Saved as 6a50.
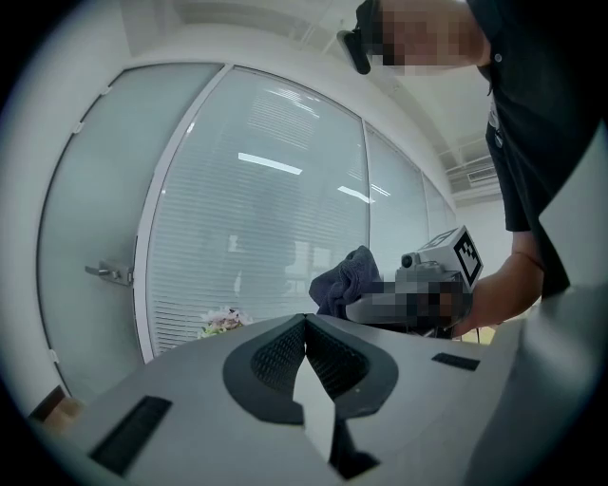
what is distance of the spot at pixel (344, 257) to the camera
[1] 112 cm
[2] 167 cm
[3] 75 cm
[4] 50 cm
[3] 75 cm
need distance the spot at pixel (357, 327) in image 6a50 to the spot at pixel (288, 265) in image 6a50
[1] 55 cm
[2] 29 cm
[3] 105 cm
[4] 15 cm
[1] 55 cm
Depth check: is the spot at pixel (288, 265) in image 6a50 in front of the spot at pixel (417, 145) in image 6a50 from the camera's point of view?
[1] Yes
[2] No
[1] Yes
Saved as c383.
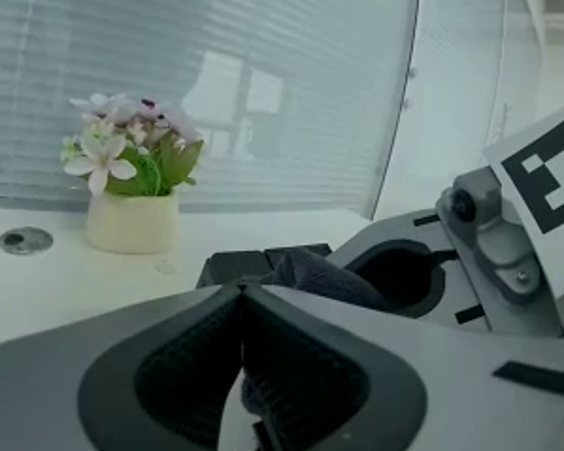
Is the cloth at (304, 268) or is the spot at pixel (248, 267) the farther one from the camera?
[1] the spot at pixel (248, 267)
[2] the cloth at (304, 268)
[1] the spot at pixel (248, 267)
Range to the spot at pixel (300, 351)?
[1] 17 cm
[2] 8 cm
[2] 8 cm
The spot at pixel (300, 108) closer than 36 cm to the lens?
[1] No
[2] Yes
[1] No
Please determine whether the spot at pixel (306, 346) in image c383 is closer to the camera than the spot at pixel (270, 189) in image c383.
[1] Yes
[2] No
[1] Yes
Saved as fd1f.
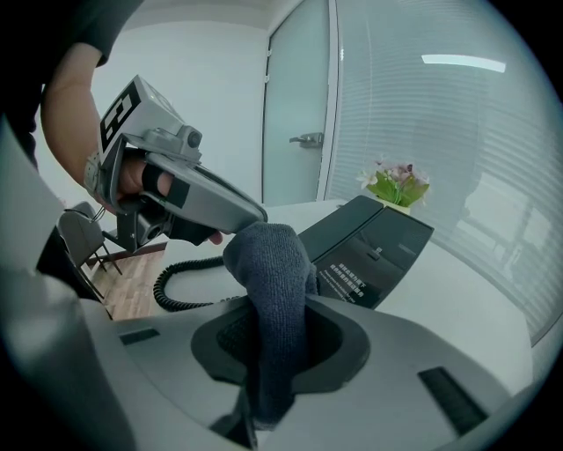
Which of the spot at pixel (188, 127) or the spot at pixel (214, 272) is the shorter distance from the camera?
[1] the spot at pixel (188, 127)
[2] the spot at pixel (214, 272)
[1] the spot at pixel (188, 127)
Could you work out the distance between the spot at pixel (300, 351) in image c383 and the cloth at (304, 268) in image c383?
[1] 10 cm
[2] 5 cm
[2] 5 cm
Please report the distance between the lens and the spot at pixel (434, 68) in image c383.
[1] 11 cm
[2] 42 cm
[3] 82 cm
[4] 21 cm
[3] 82 cm
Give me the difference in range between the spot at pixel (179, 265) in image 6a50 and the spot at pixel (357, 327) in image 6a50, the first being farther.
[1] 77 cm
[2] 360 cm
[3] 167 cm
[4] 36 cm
[4] 36 cm
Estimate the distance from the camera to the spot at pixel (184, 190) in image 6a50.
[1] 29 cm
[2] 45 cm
[2] 45 cm
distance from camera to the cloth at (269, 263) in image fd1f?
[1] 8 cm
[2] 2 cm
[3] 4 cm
[1] 8 cm
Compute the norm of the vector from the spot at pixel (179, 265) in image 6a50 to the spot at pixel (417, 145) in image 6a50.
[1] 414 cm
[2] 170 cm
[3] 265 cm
[3] 265 cm
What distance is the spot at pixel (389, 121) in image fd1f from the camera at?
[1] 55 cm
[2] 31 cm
[2] 31 cm
